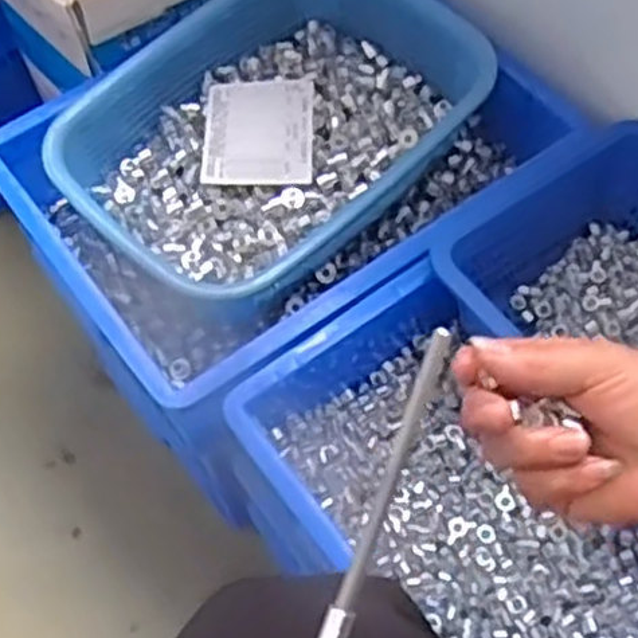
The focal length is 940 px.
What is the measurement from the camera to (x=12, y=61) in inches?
37.99

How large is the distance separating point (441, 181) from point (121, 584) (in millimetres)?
486

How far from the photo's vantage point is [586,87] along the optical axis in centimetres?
84.2

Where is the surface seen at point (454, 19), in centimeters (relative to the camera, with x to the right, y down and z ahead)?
(11.3, -24.9, 78.4)

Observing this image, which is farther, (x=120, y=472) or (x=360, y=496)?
(x=120, y=472)

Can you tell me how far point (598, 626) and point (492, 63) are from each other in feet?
1.441

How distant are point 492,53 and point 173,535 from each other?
0.542 m

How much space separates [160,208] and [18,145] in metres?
0.126

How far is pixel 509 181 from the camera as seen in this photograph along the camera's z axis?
28.44 inches

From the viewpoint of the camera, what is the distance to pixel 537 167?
0.718 metres

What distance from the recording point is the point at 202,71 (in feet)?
2.768

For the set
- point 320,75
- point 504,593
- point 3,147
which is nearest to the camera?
point 504,593

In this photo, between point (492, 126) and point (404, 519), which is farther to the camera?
point (492, 126)

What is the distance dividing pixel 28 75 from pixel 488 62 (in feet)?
1.621

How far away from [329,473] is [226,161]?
270 millimetres

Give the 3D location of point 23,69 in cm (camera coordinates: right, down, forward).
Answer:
(-31.2, -26.3, 97.8)

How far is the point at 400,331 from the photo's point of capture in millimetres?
754

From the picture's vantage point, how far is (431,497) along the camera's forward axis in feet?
2.305

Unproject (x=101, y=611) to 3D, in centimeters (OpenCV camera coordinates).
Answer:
(-20.8, 28.0, 89.0)

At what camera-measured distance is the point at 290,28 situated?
34.26 inches

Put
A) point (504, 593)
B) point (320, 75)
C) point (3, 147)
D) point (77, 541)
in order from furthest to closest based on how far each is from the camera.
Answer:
point (77, 541) → point (320, 75) → point (3, 147) → point (504, 593)

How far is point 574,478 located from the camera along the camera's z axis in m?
0.423

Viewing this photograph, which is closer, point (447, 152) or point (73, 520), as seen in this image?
point (447, 152)
